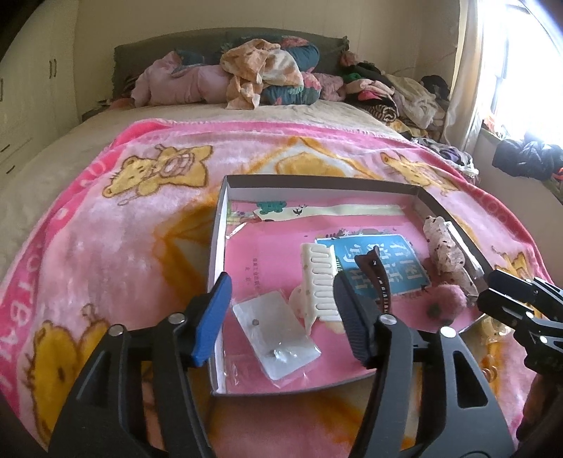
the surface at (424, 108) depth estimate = 120.8 centimetres
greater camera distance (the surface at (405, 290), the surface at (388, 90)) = the surface at (388, 90)
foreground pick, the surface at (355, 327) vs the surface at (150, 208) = the surface at (355, 327)
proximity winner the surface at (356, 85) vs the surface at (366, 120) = the surface at (366, 120)
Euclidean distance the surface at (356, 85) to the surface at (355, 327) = 169.6 centimetres
